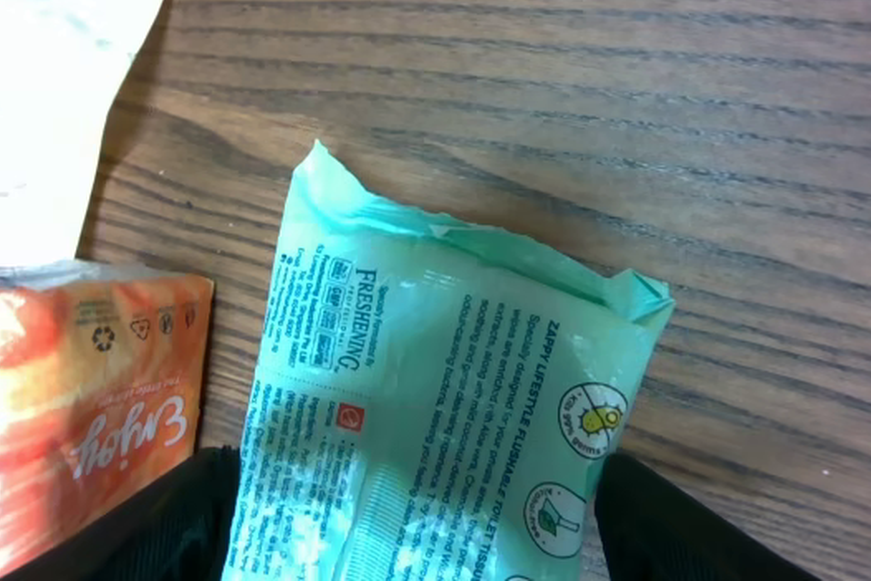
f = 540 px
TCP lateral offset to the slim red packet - 6.1 centimetres to the left
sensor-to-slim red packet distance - 8.9 centimetres
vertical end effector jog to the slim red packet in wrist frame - 2.4 centimetres up
